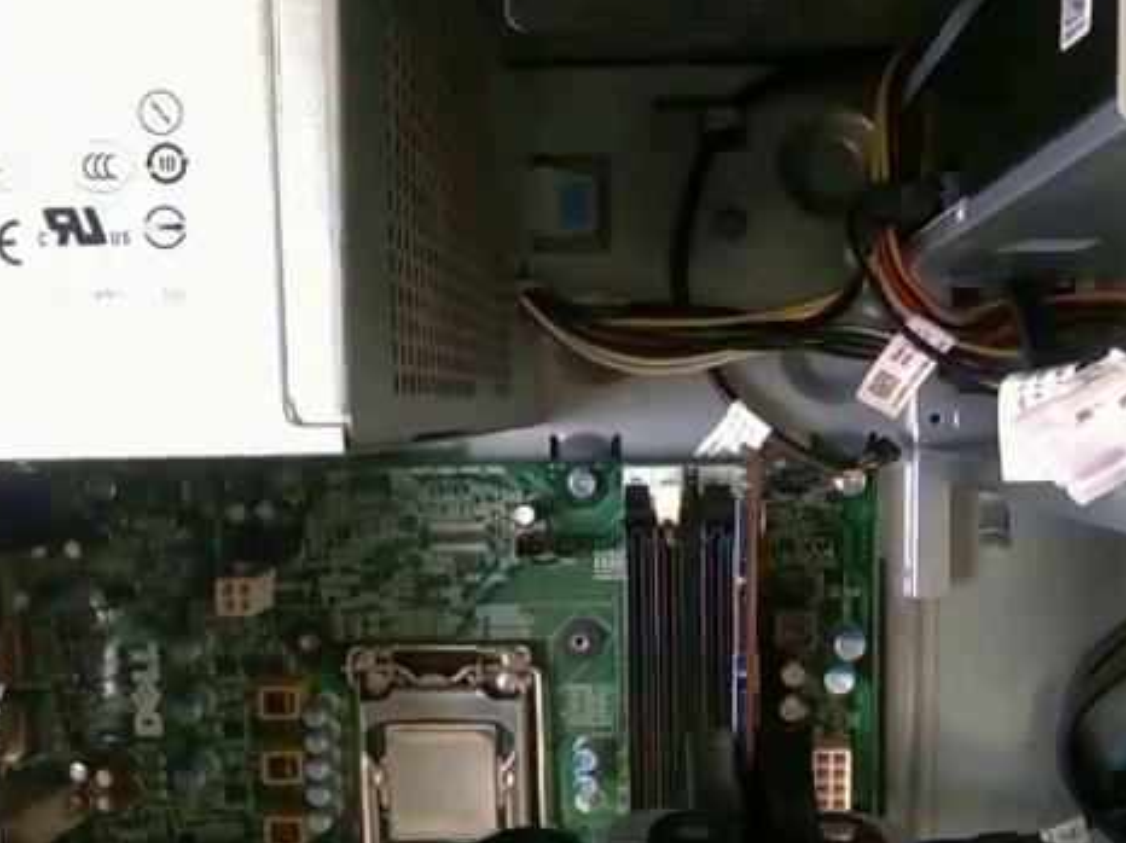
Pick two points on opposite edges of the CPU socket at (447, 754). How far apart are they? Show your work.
Physical size ≈ 5.1 cm
Edge pixels: (360, 763), (545, 746)
Apparent size = √((545 - 360)² + (763 - 746)²) = 186 px
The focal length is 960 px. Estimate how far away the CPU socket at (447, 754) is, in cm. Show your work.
Distance from the camera = focal length × physical size / apparent size = 960 × 5.1 / 186 = 26.3 cm
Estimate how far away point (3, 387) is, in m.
0.116
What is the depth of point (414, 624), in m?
0.262
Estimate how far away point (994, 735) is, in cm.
28.0
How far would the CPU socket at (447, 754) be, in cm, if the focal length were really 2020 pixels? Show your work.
Distance from the camera = focal length × physical size / apparent size = 2020 × 5.1 / 186 = 55.4 cm
